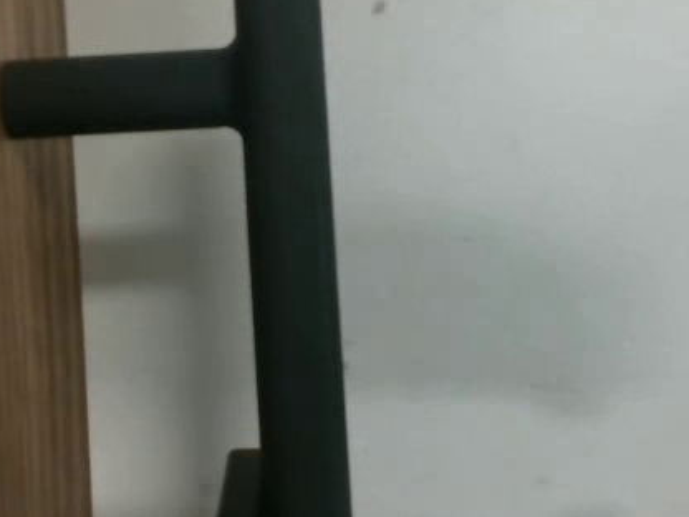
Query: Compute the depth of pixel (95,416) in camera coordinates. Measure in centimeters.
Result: It's about 24 centimeters away.
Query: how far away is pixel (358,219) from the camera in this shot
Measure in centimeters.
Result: Close to 24 centimeters.
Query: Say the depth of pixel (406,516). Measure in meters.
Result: 0.24 meters.
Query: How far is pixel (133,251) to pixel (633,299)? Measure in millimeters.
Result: Somewhere around 122 millimeters.
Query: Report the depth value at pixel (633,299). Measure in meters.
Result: 0.25 meters, roughly.
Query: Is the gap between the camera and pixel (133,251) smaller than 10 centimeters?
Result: No.
